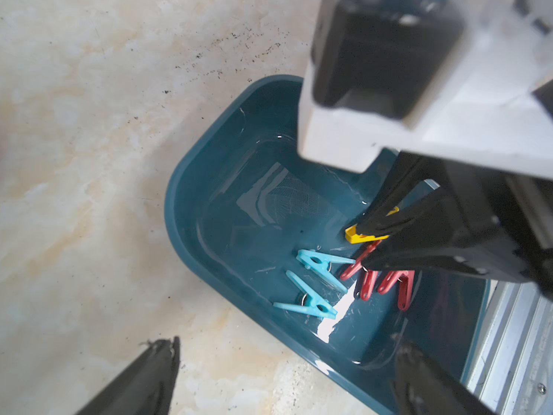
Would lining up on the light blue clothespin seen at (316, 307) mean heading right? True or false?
True

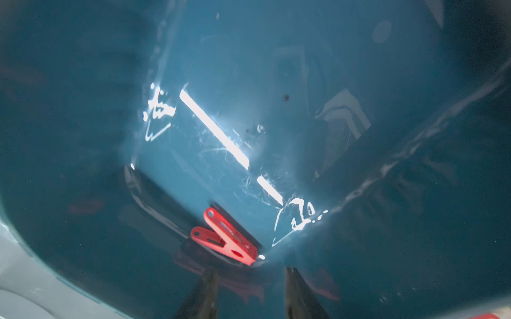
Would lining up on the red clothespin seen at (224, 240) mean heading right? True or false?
False

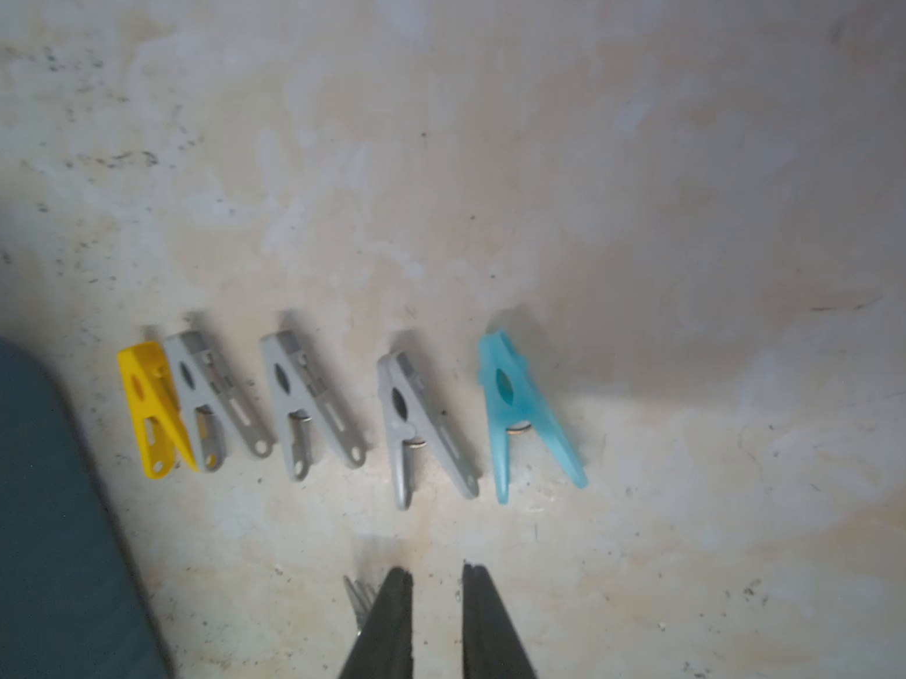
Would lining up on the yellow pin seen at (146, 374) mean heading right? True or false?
False

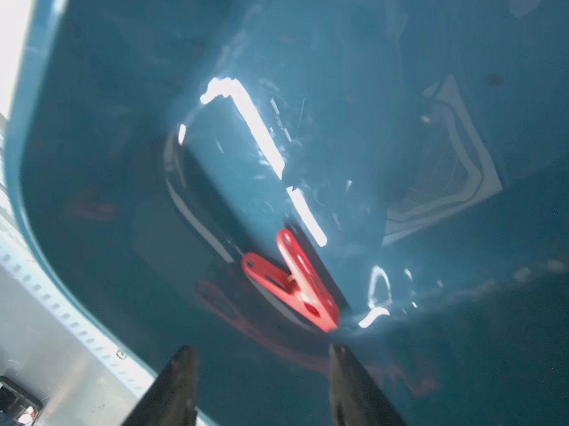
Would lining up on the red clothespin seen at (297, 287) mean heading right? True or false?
True

